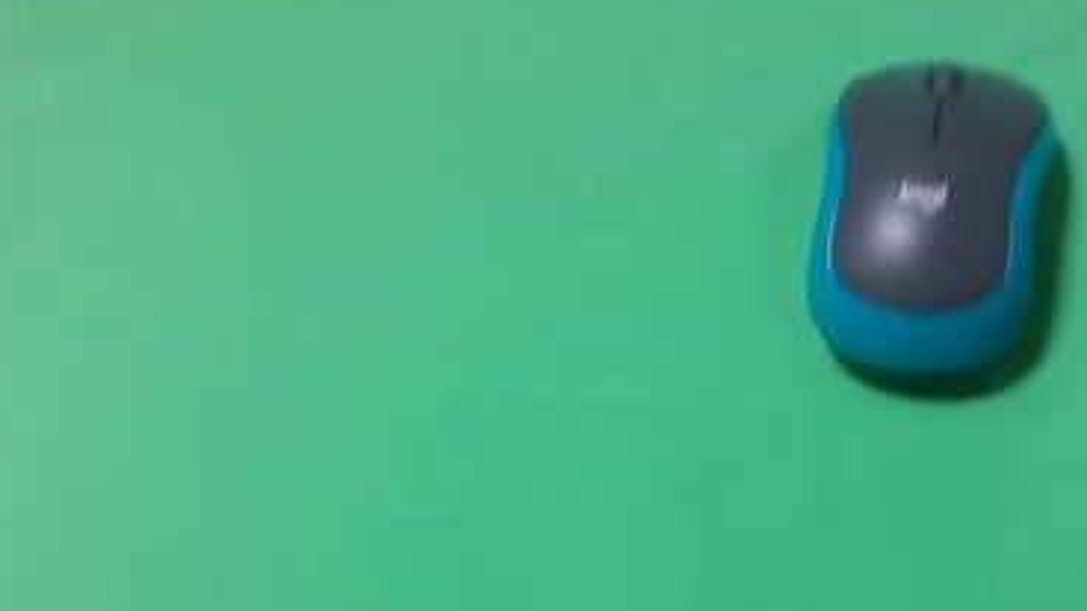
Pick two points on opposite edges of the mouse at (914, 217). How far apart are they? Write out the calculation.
True size ~ 5.3 cm
Endpoints: (819, 202), (1035, 237)
Apparent size = sqrt((1035 - 819)**2 + (237 - 202)**2) = 219 px
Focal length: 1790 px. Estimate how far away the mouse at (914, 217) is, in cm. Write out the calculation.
Depth = focal length * true size / apparent size = 1790 * 5.3 / 219 = 43.3 cm
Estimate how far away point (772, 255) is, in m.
0.47
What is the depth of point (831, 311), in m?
0.43
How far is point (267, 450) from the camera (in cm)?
44.9
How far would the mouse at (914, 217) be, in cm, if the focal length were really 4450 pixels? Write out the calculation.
Depth = focal length * true size / apparent size = 4450 * 5.3 / 219 = 107.7 cm
